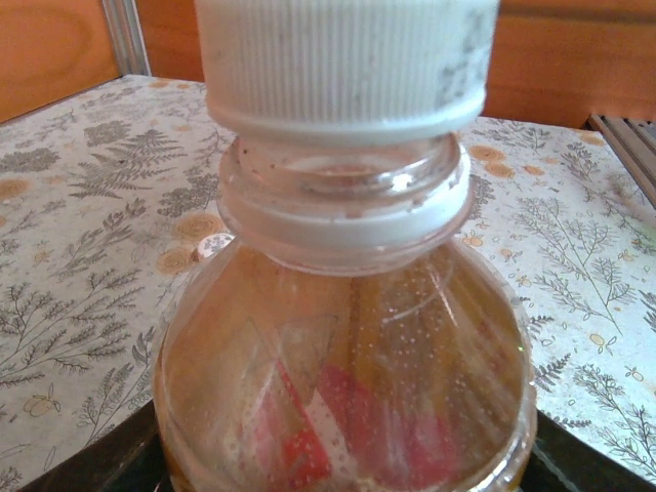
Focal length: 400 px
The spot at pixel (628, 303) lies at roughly 27.1 cm from the camera.
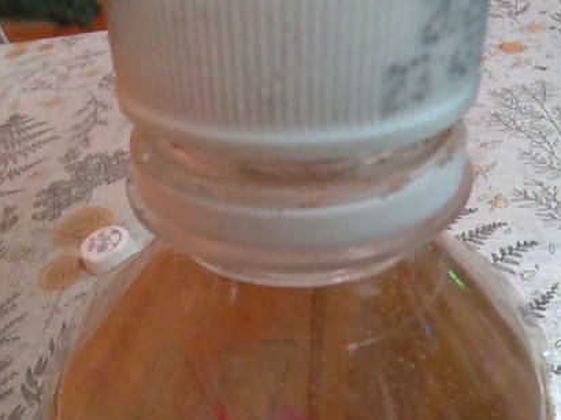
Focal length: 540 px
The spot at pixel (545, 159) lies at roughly 31.0 cm from the camera.
